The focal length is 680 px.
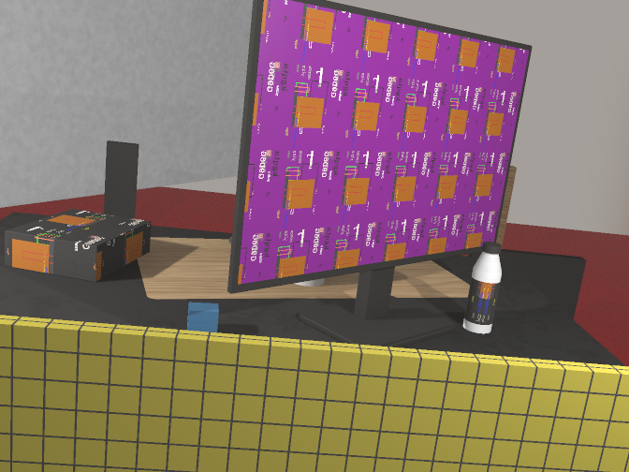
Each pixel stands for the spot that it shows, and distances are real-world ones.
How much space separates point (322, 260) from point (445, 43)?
0.379 m

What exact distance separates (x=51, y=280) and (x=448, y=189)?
0.668m

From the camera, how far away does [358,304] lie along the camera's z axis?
1.082 metres

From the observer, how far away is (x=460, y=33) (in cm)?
103.6

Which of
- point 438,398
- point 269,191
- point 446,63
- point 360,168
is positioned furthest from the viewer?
point 446,63

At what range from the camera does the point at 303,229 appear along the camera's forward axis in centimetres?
91.9

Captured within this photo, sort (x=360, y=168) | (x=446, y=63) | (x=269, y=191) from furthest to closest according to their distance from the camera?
(x=446, y=63) > (x=360, y=168) > (x=269, y=191)

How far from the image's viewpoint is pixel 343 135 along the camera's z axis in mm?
924

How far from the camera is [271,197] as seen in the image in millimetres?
867

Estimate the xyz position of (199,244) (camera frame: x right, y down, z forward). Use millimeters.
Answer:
(-239, 19, 1421)

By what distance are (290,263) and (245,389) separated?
0.309 m

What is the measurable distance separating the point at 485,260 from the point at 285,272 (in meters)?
0.353

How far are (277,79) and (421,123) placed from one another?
0.291m

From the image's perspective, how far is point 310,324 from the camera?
104.6 cm

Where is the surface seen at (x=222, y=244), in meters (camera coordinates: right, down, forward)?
(-0.195, 0.019, 1.441)

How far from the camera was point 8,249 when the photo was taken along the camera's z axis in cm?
115.0

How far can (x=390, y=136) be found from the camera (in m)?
0.988

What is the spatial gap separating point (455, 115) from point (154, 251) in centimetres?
63.9

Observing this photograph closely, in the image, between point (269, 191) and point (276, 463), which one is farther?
point (269, 191)

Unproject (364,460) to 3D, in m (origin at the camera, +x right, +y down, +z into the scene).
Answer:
(0.049, 0.217, 0.655)

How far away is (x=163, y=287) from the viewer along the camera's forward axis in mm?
1141

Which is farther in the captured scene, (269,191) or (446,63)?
(446,63)
